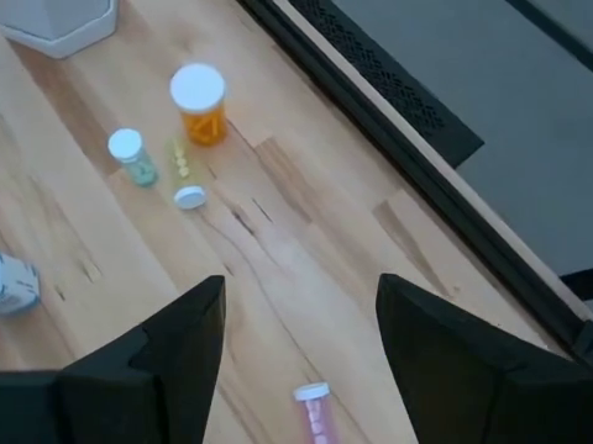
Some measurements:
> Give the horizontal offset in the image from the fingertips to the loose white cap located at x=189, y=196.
Just about 3.0 inches left.
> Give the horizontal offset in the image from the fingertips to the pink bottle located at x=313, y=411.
Just about 1.0 inches right.
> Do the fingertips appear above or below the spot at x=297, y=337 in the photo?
The fingertips appear above the spot at x=297, y=337 in the photo.
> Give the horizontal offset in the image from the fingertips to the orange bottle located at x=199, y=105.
Just about 2.5 inches left.
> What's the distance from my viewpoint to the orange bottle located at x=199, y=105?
12.6 inches or so.
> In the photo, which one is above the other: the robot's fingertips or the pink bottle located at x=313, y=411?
In the photo, the robot's fingertips are above the pink bottle located at x=313, y=411.
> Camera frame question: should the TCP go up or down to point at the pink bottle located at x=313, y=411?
Down in the wrist-cam view.
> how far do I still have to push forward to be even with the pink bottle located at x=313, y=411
Still 5.7 inches.
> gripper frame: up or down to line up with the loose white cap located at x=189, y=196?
Move the gripper down.
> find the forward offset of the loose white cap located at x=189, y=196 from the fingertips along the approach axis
9.4 inches.
